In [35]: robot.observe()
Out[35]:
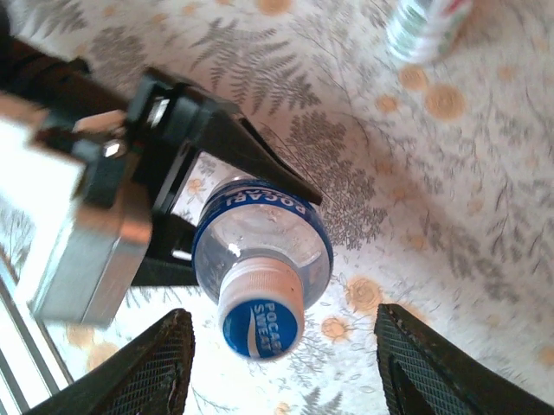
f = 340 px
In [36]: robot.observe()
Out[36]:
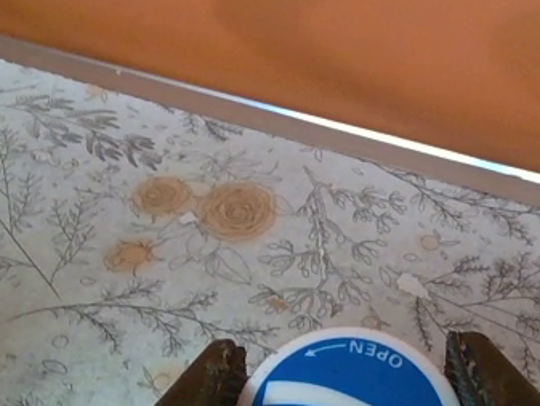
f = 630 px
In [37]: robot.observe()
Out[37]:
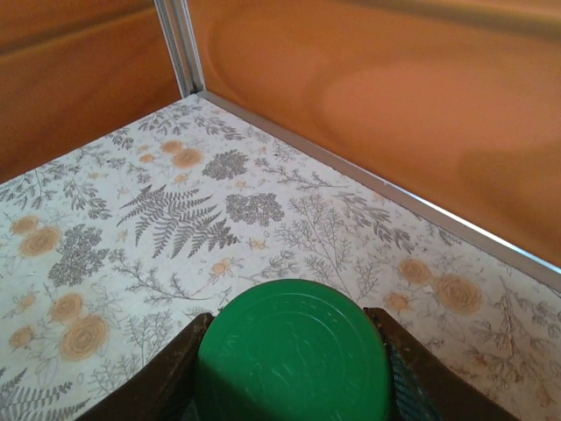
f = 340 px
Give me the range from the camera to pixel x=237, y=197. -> 15.9 inches
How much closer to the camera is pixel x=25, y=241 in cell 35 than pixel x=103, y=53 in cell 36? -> 4.0 inches
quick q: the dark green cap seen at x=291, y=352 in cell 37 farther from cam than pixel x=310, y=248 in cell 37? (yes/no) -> no
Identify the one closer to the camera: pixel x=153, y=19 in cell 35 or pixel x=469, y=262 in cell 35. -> pixel x=469, y=262 in cell 35
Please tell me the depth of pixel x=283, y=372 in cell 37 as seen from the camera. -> 2.8 inches
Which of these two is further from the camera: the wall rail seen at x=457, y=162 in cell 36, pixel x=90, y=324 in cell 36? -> the wall rail seen at x=457, y=162 in cell 36
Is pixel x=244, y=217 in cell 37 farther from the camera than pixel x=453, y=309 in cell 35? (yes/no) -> yes
